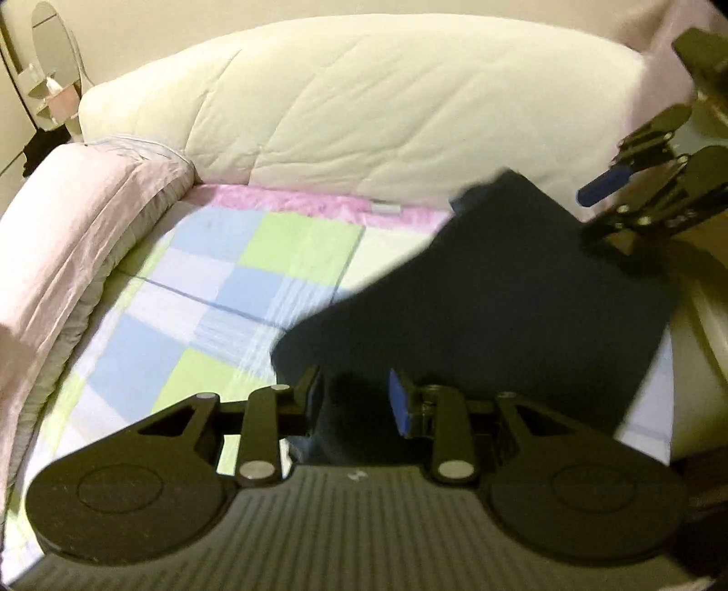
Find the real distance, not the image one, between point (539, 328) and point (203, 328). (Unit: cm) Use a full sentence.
The Euclidean distance from point (539, 328) to point (203, 328) measures 39.6 cm.
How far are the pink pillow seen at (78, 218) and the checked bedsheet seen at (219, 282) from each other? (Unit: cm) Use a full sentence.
The direct distance between the pink pillow seen at (78, 218) and the checked bedsheet seen at (219, 282) works out to 30.4 cm.
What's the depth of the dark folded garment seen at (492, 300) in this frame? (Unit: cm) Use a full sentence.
The camera is separated from the dark folded garment seen at (492, 300) by 21.1 cm.
